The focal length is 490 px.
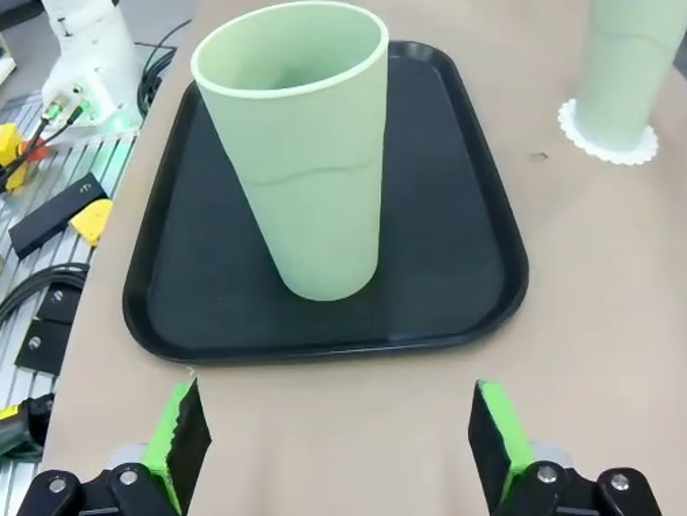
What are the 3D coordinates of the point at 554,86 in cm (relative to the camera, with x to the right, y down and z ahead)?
(20.5, -16.5, 43.1)

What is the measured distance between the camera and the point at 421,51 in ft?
1.525

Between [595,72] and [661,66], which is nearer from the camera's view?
[661,66]

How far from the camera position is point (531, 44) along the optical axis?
48.4 centimetres

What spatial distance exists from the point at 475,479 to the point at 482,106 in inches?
12.38

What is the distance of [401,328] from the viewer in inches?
11.33

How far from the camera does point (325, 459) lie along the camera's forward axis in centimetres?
24.8

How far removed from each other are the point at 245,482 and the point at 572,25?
585mm

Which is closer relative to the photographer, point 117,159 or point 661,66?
point 661,66

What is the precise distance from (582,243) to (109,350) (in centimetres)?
32.8

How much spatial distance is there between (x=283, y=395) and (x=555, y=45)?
1.515 feet

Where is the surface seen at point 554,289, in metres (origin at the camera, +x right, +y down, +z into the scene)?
(0.135, 0.020, 0.297)

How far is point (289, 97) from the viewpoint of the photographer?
17.8 centimetres

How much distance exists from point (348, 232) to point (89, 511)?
0.197 m

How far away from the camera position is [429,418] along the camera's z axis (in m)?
0.256

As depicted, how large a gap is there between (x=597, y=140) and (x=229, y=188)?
12.07 inches

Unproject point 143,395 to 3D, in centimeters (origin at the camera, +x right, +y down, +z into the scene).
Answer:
(-12.1, 8.4, 27.7)

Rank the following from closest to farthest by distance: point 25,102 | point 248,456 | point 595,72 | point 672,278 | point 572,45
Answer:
1. point 248,456
2. point 672,278
3. point 595,72
4. point 572,45
5. point 25,102

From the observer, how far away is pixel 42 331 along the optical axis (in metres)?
0.474

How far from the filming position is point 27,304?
20.19 inches

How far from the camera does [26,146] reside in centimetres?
63.5

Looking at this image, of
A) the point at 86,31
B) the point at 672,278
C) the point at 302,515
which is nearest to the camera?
the point at 302,515

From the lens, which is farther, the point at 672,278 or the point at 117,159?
the point at 117,159
